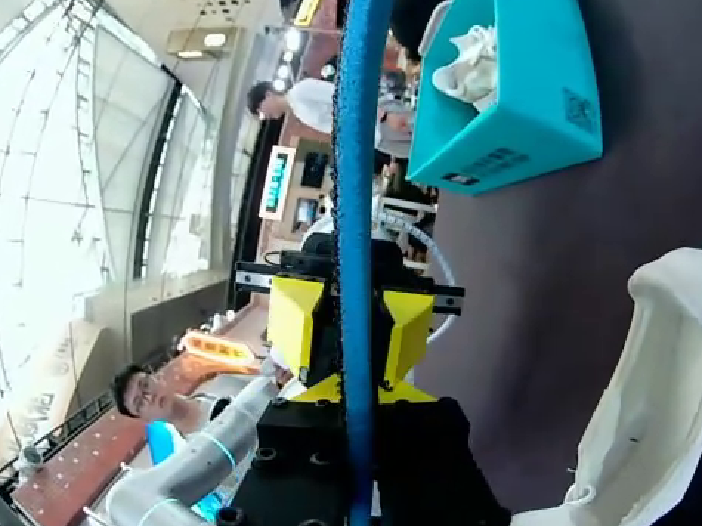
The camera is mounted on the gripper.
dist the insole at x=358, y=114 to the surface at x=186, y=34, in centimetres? 708.8cm
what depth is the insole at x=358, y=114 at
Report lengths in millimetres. 58mm
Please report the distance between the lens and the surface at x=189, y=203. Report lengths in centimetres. 598.4cm
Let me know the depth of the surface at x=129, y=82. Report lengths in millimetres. 3832mm
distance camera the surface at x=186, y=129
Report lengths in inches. 214.2in
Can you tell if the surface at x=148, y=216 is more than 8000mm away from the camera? nope
